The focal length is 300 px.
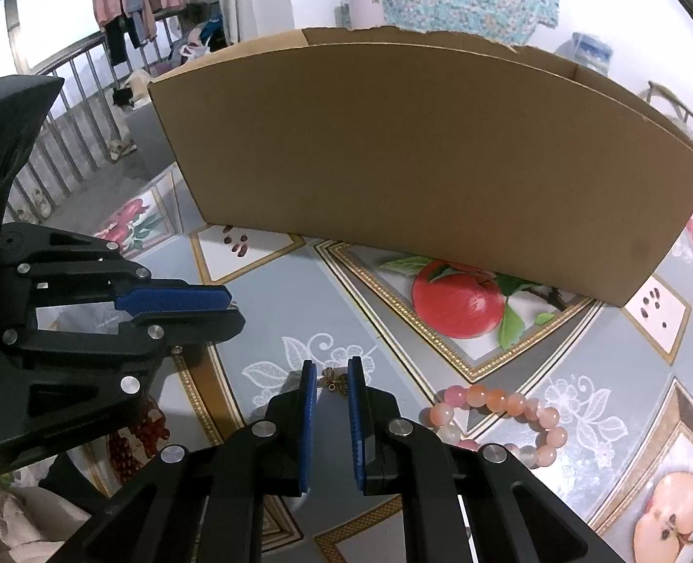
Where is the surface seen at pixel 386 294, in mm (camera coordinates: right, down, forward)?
(22, 7, 166)

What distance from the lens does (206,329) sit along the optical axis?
0.140 m

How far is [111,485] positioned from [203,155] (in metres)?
0.207

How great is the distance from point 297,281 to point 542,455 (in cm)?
16.4

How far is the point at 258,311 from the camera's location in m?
0.166

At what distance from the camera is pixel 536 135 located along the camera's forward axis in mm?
95

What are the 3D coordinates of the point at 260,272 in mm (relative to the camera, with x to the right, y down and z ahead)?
(-53, -6, 184)

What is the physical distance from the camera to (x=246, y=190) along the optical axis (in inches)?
7.07

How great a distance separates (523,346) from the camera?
0.138 m

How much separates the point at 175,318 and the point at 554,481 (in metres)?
0.198

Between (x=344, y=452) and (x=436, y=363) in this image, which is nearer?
(x=344, y=452)

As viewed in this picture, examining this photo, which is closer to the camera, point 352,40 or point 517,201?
point 517,201

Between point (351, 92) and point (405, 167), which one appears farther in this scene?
point (405, 167)

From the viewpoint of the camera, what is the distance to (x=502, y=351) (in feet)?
0.452

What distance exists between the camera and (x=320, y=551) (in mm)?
87

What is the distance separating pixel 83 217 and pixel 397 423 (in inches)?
75.25

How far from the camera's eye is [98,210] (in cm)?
119.4

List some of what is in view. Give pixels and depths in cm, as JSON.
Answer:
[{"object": "dark bronze charm", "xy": [335, 382], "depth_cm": 13.7}]
